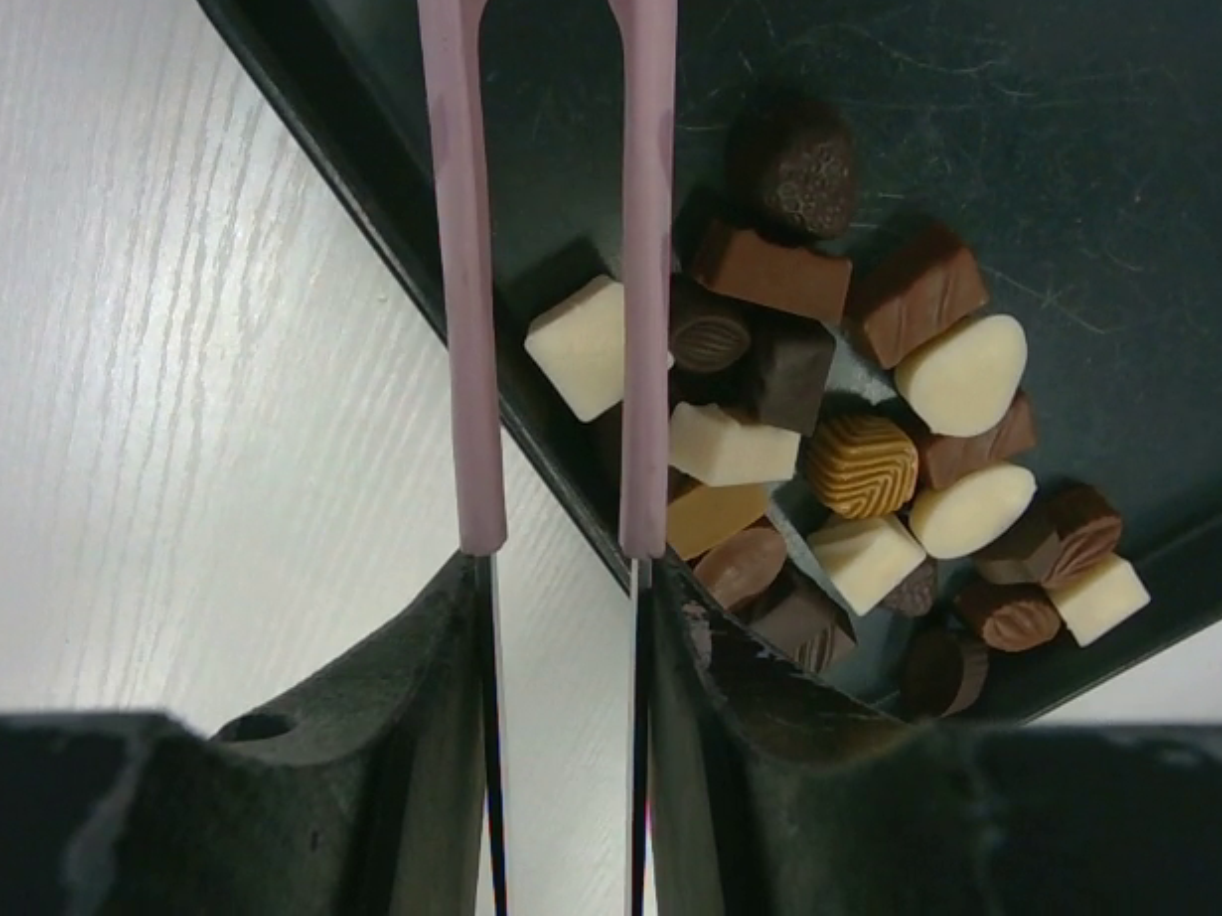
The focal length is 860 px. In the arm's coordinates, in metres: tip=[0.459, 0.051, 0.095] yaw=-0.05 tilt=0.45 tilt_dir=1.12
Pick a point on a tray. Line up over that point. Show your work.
Tray: pixel (1123, 116)
Going straight down, the gripper lands at: (520, 406)
Error right in the image ≈ 0.161 m
Error up in the image ≈ 0.059 m
Image right, in the arm's axes = (cos(yaw), sin(yaw)) = (cos(-0.05), sin(-0.05)) = (0.999, -0.050)
Image up, in the arm's axes = (-sin(yaw), cos(yaw)) = (0.050, 0.999)
Move = error right * image right + error up * image up = 0.161 * (0.999, -0.050) + 0.059 * (0.050, 0.999) = (0.164, 0.051) m
New position = tip + move = (0.459, 0.051) + (0.164, 0.051) = (0.623, 0.102) m
Distance to move = sqrt(0.164^2 + 0.051^2) = 0.172 m
Lined up already (within 0.02 m)? 0.172 >= 0.02, so no
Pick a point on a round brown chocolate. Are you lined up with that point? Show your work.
Round brown chocolate: pixel (940, 682)
Going straight down, the gripper lands at: (520, 406)
Error right in the image ≈ 0.140 m
Error up in the image ≈ -0.119 m
Image right, in the arm's axes = (cos(yaw), sin(yaw)) = (cos(-0.05), sin(-0.05)) = (0.999, -0.050)
Image up, in the arm's axes = (-sin(yaw), cos(yaw)) = (0.050, 0.999)
Move = error right * image right + error up * image up = 0.140 * (0.999, -0.050) + (-0.119) * (0.050, 0.999) = (0.134, -0.126) m
New position = tip + move = (0.459, 0.051) + (0.134, -0.126) = (0.593, -0.075) m
Distance to move = sqrt(0.134^2 + (-0.126)^2) = 0.184 m
Lined up (within 0.02 m)? 0.184 >= 0.02, so no
